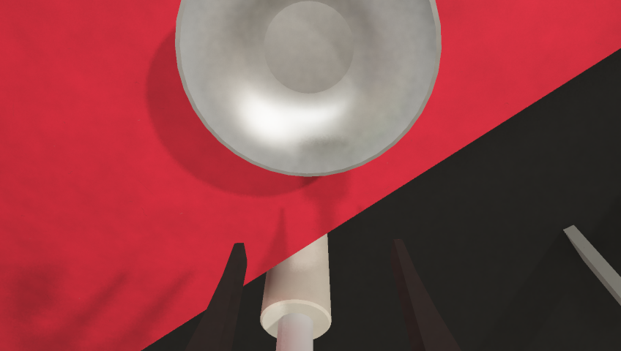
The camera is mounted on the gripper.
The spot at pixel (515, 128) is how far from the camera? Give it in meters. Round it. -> 1.19 meters
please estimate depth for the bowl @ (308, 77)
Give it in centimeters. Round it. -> 27 centimeters
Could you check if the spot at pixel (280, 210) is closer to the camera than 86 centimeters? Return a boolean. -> True
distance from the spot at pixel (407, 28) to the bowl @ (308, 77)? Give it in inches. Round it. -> 3 inches
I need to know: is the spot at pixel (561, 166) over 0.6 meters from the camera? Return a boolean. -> True
